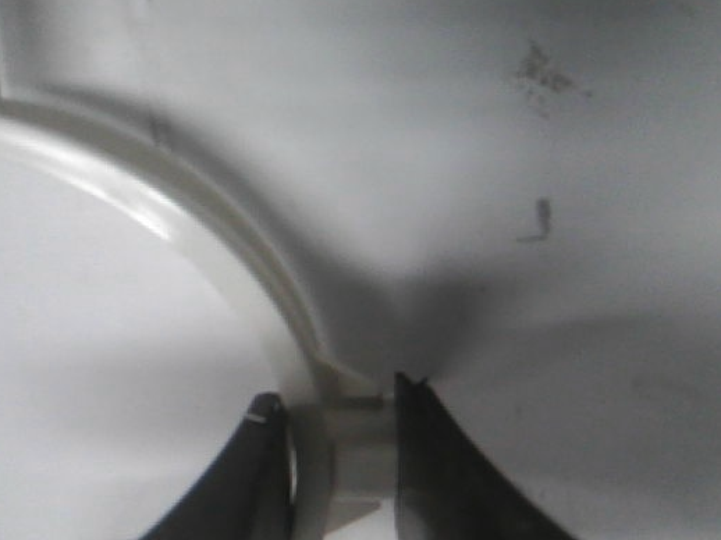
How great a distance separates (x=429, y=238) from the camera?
126 millimetres

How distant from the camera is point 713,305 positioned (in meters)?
0.129

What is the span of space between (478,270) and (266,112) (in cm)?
4.8

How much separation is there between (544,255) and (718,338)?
0.121 ft

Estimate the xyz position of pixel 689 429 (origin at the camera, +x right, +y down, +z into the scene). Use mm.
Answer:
(64, 31, 138)

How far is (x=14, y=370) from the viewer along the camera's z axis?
0.445ft

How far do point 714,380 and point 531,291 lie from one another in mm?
40

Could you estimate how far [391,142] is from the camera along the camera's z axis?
0.120m

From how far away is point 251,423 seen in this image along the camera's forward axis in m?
0.100

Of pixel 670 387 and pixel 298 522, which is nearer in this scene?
pixel 298 522

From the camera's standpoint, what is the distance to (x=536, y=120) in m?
0.119

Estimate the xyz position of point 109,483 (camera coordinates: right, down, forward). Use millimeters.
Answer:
(-53, 45, 144)

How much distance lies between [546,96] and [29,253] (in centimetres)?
9.8

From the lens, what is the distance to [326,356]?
0.113 m

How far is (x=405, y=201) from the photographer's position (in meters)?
0.123

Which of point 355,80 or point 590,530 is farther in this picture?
point 590,530

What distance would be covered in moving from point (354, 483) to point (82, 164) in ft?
0.210

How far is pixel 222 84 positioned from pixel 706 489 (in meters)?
0.123

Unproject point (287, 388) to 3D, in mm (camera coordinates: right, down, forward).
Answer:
(-12, 19, 108)

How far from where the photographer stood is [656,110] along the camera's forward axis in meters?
0.118
